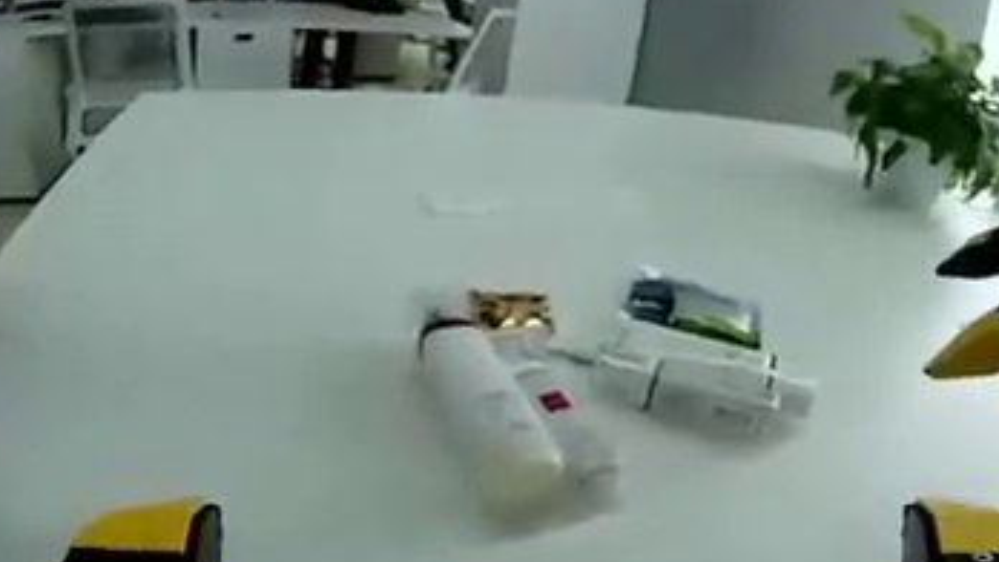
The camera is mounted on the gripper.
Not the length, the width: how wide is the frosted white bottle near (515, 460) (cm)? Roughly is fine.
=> 4 centimeters or so.
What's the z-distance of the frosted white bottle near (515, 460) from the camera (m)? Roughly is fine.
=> Looks like 0.28 meters.
